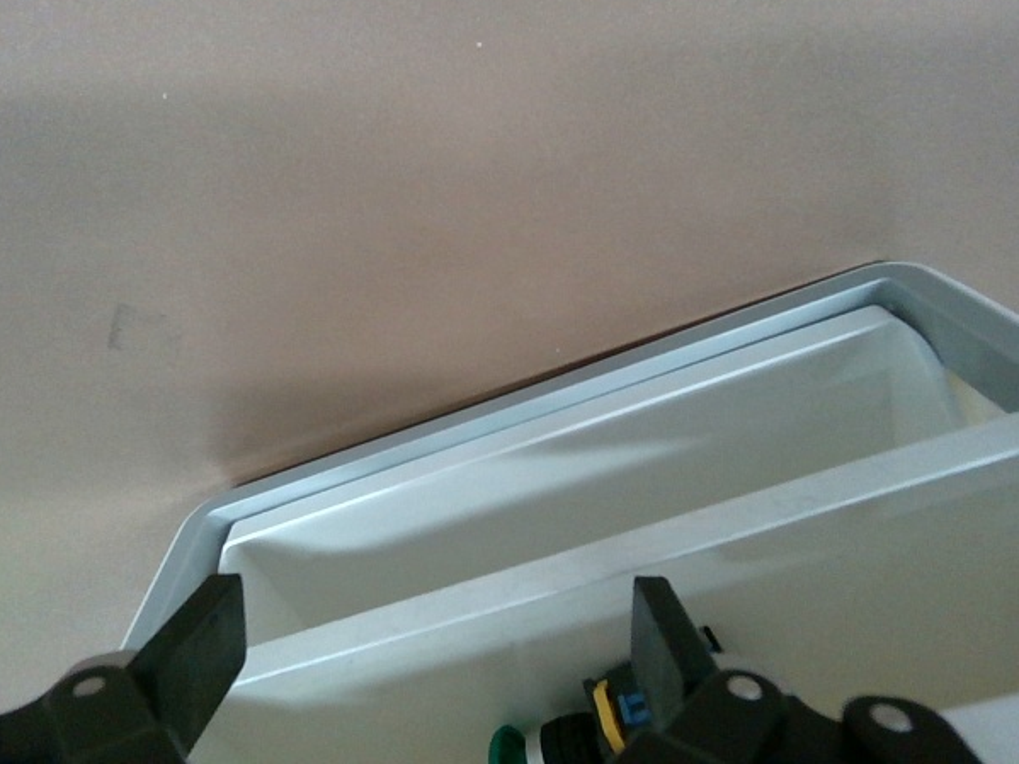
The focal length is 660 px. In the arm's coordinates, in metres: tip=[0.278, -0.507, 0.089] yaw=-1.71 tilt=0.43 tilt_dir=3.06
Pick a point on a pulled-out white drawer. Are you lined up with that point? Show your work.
Pulled-out white drawer: pixel (528, 427)
Where the gripper would land: (445, 398)
Gap right in the image ≈ 0.029 m
Gap up in the image ≈ 0.000 m
Image right, in the arm's axes = (cos(yaw), sin(yaw)) = (cos(-1.71), sin(-1.71)) = (-0.139, -0.990)
Image up, in the arm's axes = (-sin(yaw), cos(yaw)) = (0.990, -0.139)
Move = gap right · image right + gap up · image up = 0.029 · (-0.139, -0.990) + 0.000 · (0.990, -0.139) = (-0.004, -0.029) m
Goal = tip + move = (0.278, -0.507) + (-0.004, -0.029) = (0.274, -0.536) m
Length of the move = √((-0.004)² + (-0.029)²) = 0.029 m
Lined up (within 0.02 m)? 0.029 ≥ 0.02, so no
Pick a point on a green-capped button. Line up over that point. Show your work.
Green-capped button: pixel (586, 737)
Where the gripper would land: (445, 398)
Gap right in the image ≈ 0.040 m
Gap up in the image ≈ -0.054 m
Image right, in the arm's axes = (cos(yaw), sin(yaw)) = (cos(-1.71), sin(-1.71)) = (-0.139, -0.990)
Image up, in the arm's axes = (-sin(yaw), cos(yaw)) = (0.990, -0.139)
Move = gap right · image right + gap up · image up = 0.040 · (-0.139, -0.990) + (-0.054) · (0.990, -0.139) = (-0.059, -0.032) m
Goal = tip + move = (0.278, -0.507) + (-0.059, -0.032) = (0.219, -0.539) m
Length of the move = √((-0.059)² + (-0.032)²) = 0.067 m
Lined up before the move (within 0.02 m)? 0.067 ≥ 0.02, so no
